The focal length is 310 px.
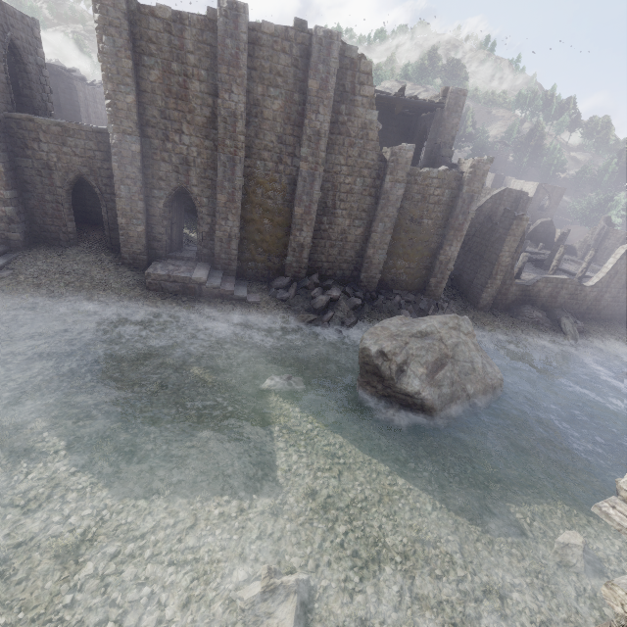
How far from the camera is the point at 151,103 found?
1498cm

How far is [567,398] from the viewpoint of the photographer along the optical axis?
57.5 ft

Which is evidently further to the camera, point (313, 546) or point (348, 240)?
point (348, 240)

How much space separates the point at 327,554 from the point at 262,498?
2299 mm

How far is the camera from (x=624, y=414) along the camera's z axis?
679 inches

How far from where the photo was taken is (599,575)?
9008 millimetres

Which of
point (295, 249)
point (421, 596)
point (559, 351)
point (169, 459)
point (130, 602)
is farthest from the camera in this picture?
point (559, 351)

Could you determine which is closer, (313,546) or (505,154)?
(313,546)

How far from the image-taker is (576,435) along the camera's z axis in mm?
14844

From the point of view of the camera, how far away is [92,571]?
22.6 feet

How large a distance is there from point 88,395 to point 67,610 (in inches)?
250

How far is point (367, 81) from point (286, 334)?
44.8 ft

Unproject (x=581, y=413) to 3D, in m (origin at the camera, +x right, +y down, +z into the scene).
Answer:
(14.04, 5.26, 16.42)

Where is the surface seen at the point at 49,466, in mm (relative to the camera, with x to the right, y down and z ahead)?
(-7317, 4249, 8688)

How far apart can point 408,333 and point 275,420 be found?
6782 millimetres

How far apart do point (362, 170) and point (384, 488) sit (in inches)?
626

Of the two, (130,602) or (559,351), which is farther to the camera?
(559,351)

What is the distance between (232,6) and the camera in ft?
44.4

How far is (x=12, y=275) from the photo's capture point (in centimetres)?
1509

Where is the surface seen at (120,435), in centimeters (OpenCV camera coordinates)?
(-611, 387, 995)

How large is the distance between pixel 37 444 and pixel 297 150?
16.5 m

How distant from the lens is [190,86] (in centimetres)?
1491

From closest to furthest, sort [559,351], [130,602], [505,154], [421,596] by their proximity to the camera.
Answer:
[130,602], [421,596], [559,351], [505,154]
